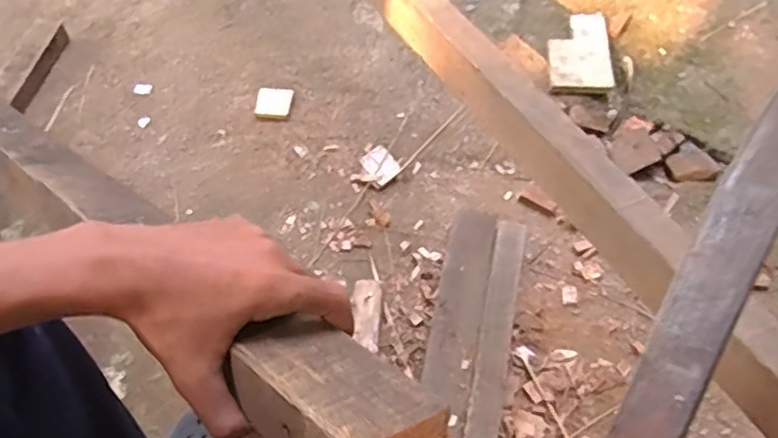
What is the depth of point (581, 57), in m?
1.111
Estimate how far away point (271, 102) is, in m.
1.115
